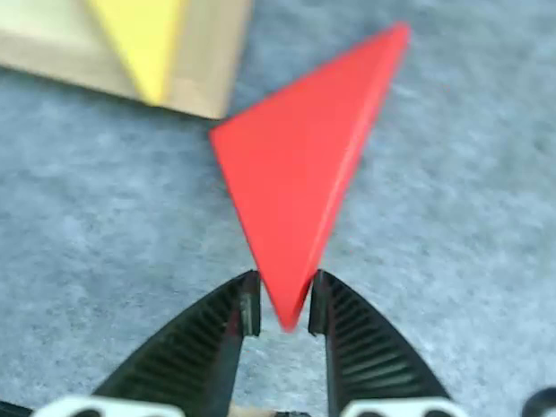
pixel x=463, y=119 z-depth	13.1 cm
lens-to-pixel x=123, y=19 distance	10.9 cm
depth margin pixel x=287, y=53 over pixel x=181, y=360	3.8 cm
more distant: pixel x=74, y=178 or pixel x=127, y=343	pixel x=127, y=343
